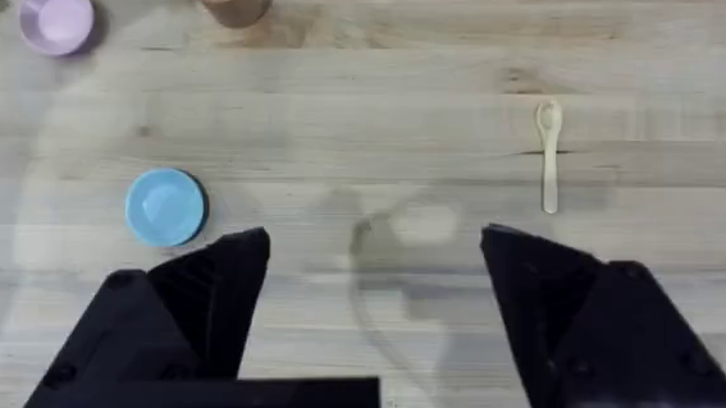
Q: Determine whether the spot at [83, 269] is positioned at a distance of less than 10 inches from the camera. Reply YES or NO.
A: NO
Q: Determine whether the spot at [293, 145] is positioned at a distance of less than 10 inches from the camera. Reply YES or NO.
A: NO
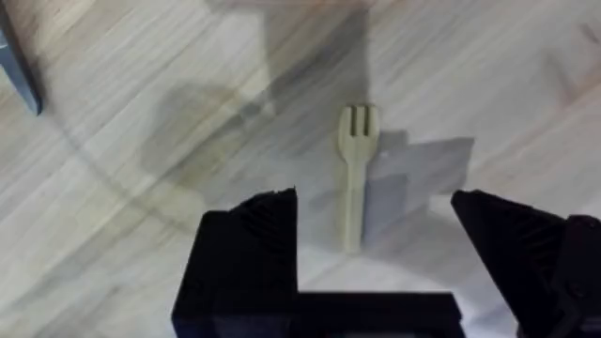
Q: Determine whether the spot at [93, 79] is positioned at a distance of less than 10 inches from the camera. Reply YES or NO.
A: YES
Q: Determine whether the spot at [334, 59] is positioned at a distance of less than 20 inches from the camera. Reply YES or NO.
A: YES
